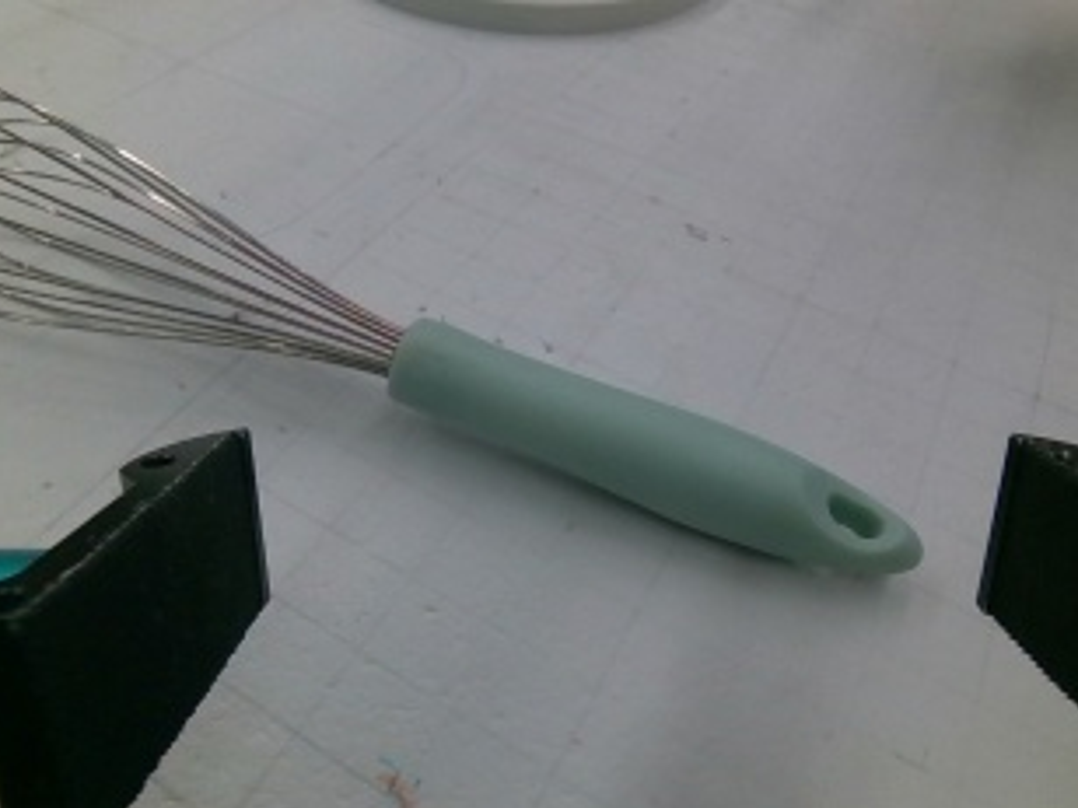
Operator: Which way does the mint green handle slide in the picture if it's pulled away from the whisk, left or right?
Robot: Right.
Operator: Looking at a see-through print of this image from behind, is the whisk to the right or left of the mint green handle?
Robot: Right.
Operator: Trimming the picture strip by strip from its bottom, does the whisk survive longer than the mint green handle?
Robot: Yes.
